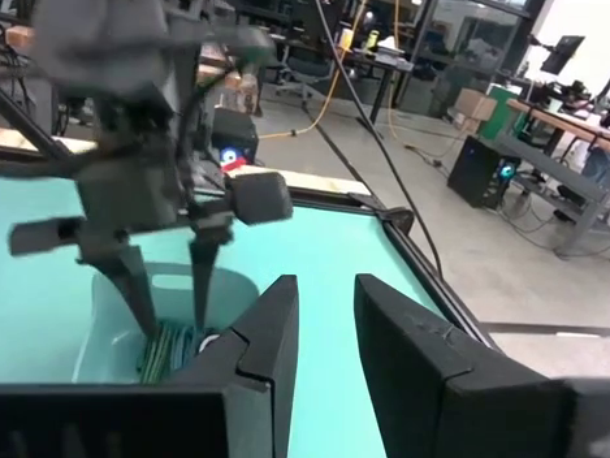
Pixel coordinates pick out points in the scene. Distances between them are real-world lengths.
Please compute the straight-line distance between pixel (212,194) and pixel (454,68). 5.23 meters.
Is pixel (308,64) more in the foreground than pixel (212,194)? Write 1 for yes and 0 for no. 0
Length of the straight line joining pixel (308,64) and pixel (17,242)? 3.86 meters.
